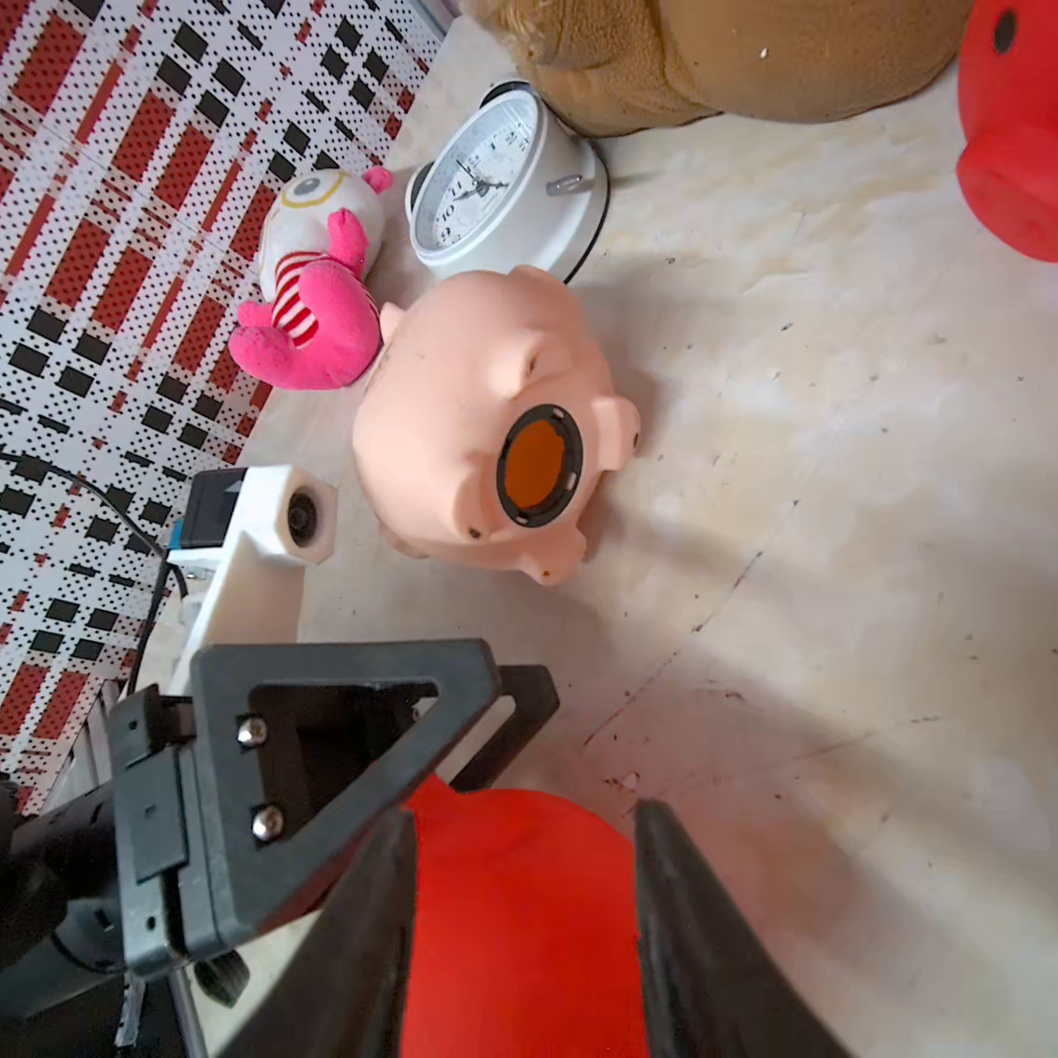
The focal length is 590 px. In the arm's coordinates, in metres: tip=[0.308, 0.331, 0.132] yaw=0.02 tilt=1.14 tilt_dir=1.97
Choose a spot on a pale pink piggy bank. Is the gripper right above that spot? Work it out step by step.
Pale pink piggy bank: at (490, 428)
Spot straight below the gripper: (778, 880)
Gap right in the picture ~ -0.043 m
Gap up in the picture ~ 0.128 m
Picture right, in the arm's axes = (cos(yaw), sin(yaw)) = (cos(0.02), sin(0.02)) = (1.000, 0.020)
Picture up, in the arm's axes = (-sin(yaw), cos(yaw)) = (-0.020, 1.000)
Move = gap right * picture right + gap up * picture up = -0.043 * (1.000, 0.020) + 0.128 * (-0.020, 1.000) = (-0.046, 0.127) m
Target = tip + move = (0.308, 0.331) + (-0.046, 0.127) = (0.262, 0.458) m
Length of the move = sqrt((-0.046)**2 + 0.127**2) = 0.135 m
Lined up (within 0.02 m)? 0.135 >= 0.02, so no
